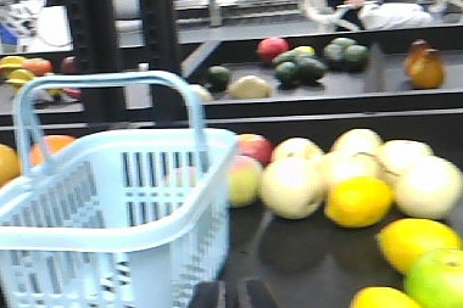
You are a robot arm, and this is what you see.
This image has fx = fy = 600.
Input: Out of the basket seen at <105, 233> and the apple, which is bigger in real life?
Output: the basket
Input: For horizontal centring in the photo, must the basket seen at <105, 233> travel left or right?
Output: right
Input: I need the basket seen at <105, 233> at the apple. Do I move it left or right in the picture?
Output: right
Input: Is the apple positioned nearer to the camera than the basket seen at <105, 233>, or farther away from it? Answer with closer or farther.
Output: farther
